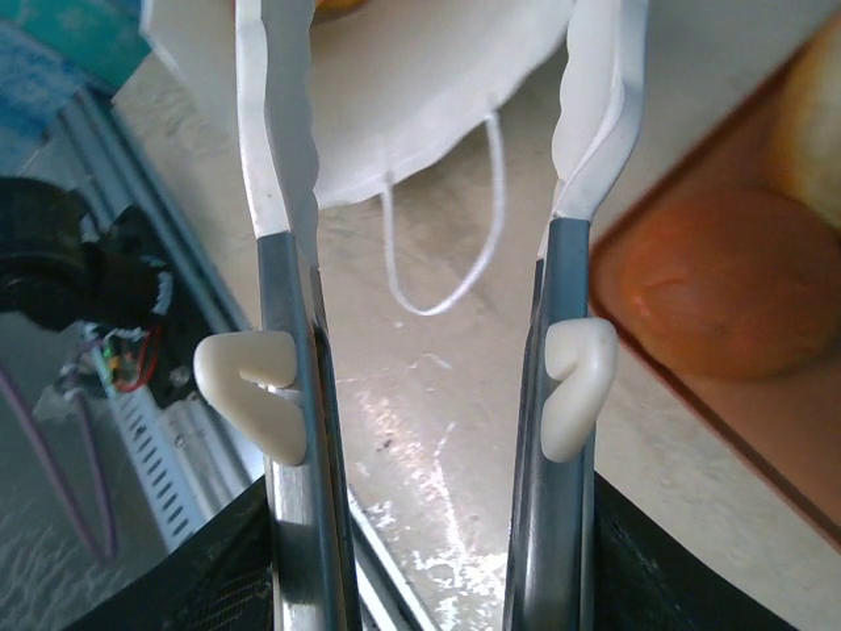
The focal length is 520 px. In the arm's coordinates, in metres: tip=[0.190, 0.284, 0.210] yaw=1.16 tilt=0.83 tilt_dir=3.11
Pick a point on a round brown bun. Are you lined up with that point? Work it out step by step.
Round brown bun: pixel (804, 157)
Going straight down, the gripper lands at: (575, 467)
Error right in the picture ≈ 0.119 m
Error up in the picture ≈ 0.136 m
Picture right, in the arm's axes = (cos(yaw), sin(yaw)) = (cos(1.16), sin(1.16)) = (0.399, 0.917)
Picture up, in the arm's axes = (-sin(yaw), cos(yaw)) = (-0.917, 0.399)
Move = error right × picture right + error up × picture up = 0.119 × (0.399, 0.917) + 0.136 × (-0.917, 0.399) = (-0.077, 0.163) m
Goal = tip + move = (0.190, 0.284) + (-0.077, 0.163) = (0.113, 0.447) m
Length of the move = √((-0.077)² + 0.163²) = 0.180 m
Lined up (within 0.02 m)? 0.180 ≥ 0.02, so no
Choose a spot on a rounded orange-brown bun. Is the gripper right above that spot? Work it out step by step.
Rounded orange-brown bun: pixel (731, 276)
Going straight down, the gripper lands at: (575, 467)
Error right in the picture ≈ 0.079 m
Error up in the picture ≈ 0.079 m
Picture right, in the arm's axes = (cos(yaw), sin(yaw)) = (cos(1.16), sin(1.16)) = (0.399, 0.917)
Picture up, in the arm's axes = (-sin(yaw), cos(yaw)) = (-0.917, 0.399)
Move = error right × picture right + error up × picture up = 0.079 × (0.399, 0.917) + 0.079 × (-0.917, 0.399) = (-0.041, 0.104) m
Goal = tip + move = (0.190, 0.284) + (-0.041, 0.104) = (0.149, 0.388) m
Length of the move = √((-0.041)² + 0.104²) = 0.112 m
Lined up (within 0.02 m)? 0.112 ≥ 0.02, so no
